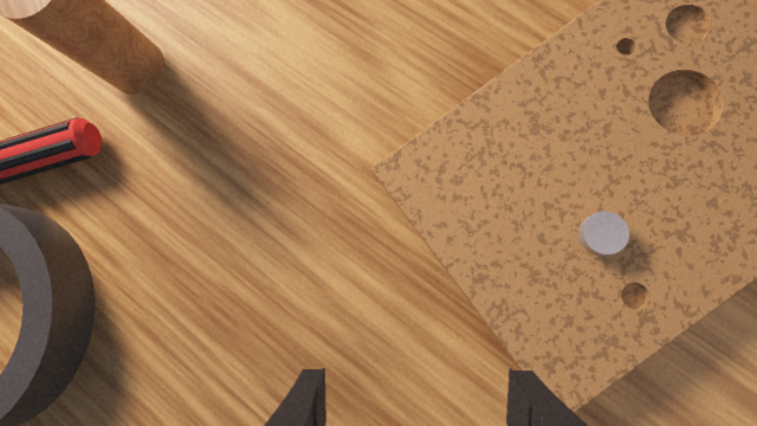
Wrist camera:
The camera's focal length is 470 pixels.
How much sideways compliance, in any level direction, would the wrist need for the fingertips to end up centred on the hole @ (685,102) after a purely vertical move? 0.146 m
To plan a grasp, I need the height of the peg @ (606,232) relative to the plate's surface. 0.007 m
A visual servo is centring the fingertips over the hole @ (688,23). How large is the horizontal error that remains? 0.173 m
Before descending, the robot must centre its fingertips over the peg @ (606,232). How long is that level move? 0.086 m
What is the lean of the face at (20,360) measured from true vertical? 90°
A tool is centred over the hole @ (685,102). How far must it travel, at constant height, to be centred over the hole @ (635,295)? 0.078 m
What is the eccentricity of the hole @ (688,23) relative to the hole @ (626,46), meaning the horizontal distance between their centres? 0.025 m
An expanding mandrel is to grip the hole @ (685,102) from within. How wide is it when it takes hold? 0.027 m
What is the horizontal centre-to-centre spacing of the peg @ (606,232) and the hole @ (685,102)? 0.062 m
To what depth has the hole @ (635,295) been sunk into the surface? 0.004 m
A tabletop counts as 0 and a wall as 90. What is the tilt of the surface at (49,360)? 90°
